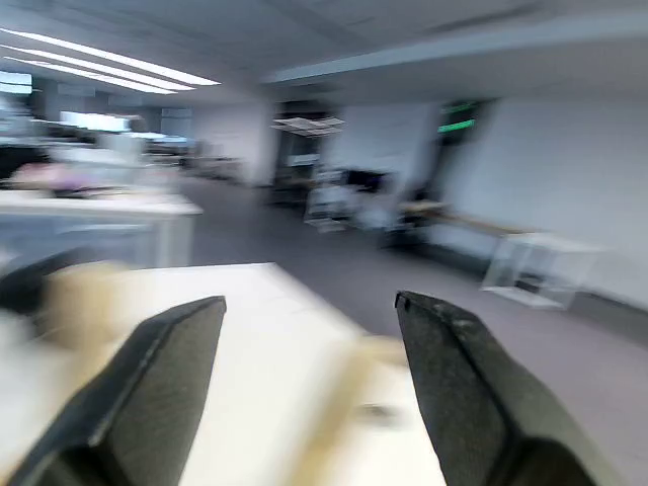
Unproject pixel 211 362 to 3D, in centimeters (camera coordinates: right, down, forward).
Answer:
(-3.3, 3.0, 9.3)

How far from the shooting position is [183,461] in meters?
0.074

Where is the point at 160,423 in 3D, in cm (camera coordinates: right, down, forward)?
(-3.3, 3.3, 6.4)

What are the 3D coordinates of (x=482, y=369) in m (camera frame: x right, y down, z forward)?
(0.031, 0.020, 0.059)

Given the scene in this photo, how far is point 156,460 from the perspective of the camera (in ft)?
0.204

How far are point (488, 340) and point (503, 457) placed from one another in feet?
0.071

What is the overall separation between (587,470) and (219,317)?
0.090 meters

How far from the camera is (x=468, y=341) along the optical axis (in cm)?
6.5

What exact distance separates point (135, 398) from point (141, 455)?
11 millimetres

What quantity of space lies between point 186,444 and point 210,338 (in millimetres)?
27

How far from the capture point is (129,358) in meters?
0.062

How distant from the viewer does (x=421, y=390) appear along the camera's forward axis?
0.082 m

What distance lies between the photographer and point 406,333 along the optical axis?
96mm

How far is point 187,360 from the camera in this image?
0.249ft

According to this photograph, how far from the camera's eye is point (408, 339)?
9.4 cm

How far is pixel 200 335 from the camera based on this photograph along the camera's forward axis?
8.4 centimetres
